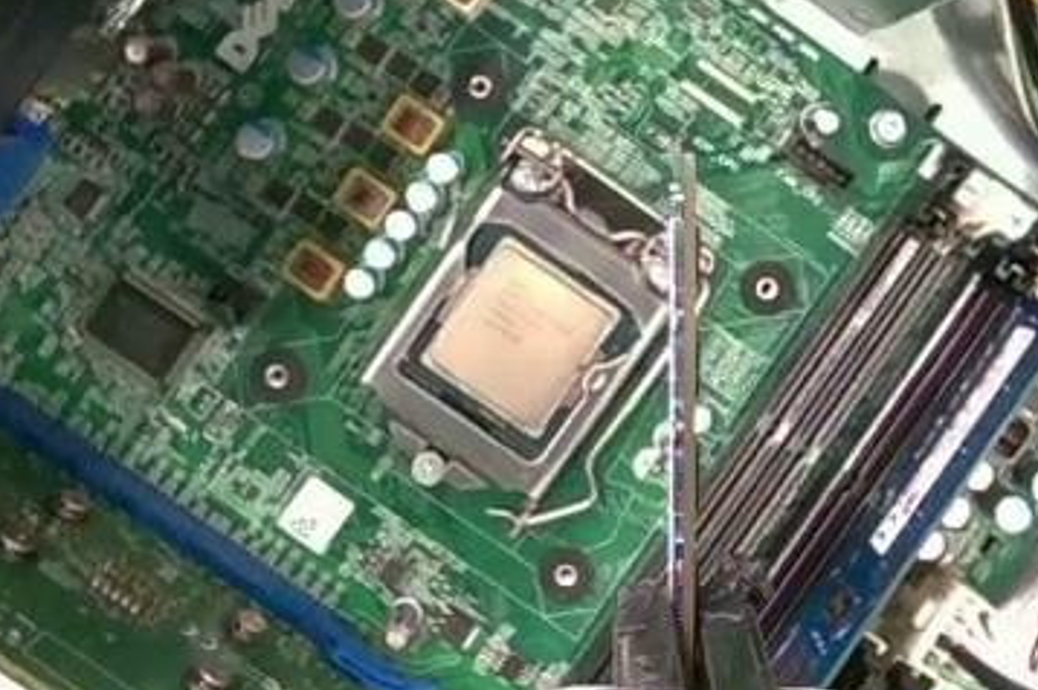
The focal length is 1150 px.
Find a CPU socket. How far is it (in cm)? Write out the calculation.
Pixel: (537, 320)
Opposite edges: (448, 462), (621, 195)
Size in pixels = √((621 − 448)² + (462 − 195)²) = 318 px
True size ≈ 6.7 cm
Depth = focal length × true size ÷ size in pixels = 1150 × 6.7 ÷ 318 = 24.2 cm
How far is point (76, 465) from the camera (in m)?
0.231
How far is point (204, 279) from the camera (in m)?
0.244
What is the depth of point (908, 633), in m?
0.233
